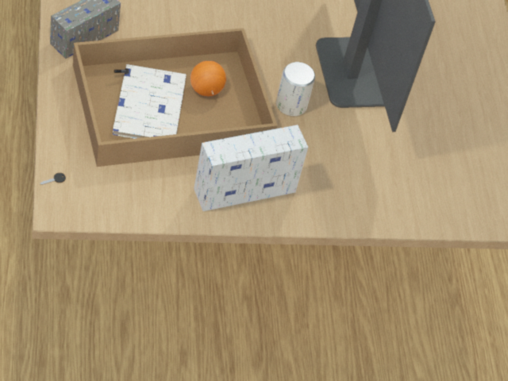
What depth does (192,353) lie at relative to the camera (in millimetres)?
3450

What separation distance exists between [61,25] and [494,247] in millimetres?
1089

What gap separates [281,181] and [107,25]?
0.59 meters

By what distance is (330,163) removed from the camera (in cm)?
290.2

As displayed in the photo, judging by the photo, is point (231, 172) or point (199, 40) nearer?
point (231, 172)

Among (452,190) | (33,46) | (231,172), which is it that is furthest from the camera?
(33,46)

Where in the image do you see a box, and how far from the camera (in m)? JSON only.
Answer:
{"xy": [249, 167], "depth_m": 2.698}

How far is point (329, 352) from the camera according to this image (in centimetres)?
351.6

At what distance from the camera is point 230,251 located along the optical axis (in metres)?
3.67

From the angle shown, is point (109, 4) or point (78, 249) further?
point (78, 249)

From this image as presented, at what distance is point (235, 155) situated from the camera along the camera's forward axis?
267.0cm

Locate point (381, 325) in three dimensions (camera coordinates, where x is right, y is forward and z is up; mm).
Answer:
(355, 3592, -377)

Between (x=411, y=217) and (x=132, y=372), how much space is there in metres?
0.96

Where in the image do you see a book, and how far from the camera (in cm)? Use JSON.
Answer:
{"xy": [149, 103], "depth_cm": 290.9}

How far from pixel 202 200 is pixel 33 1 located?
1639 millimetres

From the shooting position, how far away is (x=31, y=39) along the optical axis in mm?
4051

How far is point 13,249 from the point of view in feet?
11.70

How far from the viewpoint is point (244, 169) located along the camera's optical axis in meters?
2.70

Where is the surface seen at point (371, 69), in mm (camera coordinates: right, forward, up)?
(282, 3085, 290)
